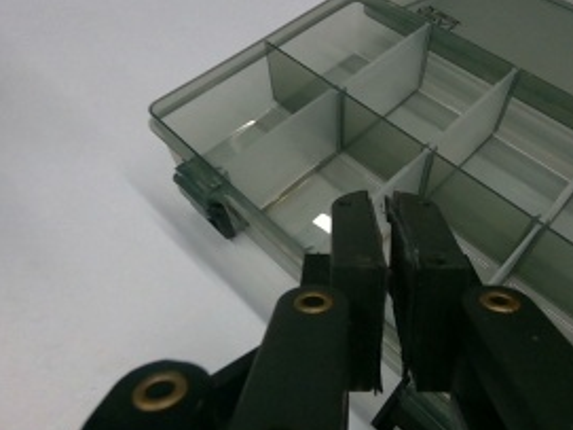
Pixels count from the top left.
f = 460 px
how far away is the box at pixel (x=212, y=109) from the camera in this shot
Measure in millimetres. It's about 215 mm away.
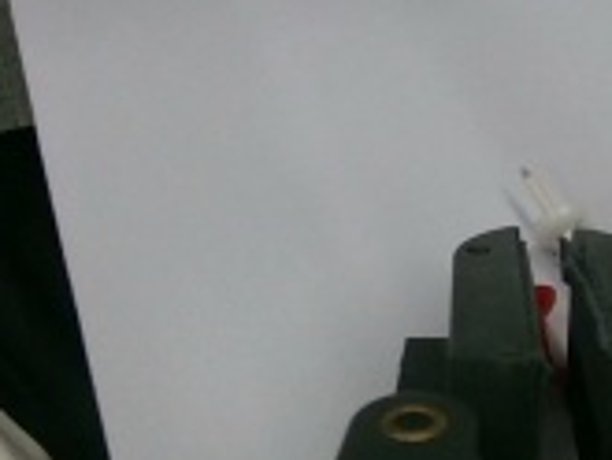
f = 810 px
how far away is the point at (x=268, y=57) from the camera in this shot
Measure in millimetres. It's about 153 mm away.
